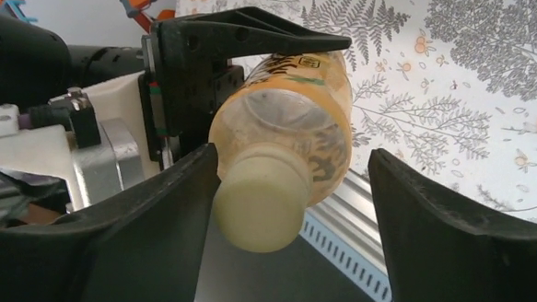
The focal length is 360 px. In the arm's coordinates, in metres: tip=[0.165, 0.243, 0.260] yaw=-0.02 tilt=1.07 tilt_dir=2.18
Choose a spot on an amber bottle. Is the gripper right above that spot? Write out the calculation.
Amber bottle: at (304, 108)
Going straight down, the gripper lands at: (499, 114)
Gap right in the image ≈ 0.006 m (measured in the arm's xy plane; from this camera angle, the point appears left of the landing spot)
Gap up in the image ≈ 0.019 m
Image right, in the arm's axes = (cos(yaw), sin(yaw)) = (cos(-0.02), sin(-0.02)) = (1.000, -0.020)
Image up, in the arm's axes = (-sin(yaw), cos(yaw)) = (0.020, 1.000)
Move = gap right × image right + gap up × image up = 0.006 × (1.000, -0.020) + 0.019 × (0.020, 1.000) = (0.006, 0.019) m
Goal = tip + move = (0.165, 0.243) + (0.006, 0.019) = (0.171, 0.262) m
Length of the move = √(0.006² + 0.019²) = 0.01992 m
Lined up (within 0.02 m)? 0.01992 < 0.02, so yes
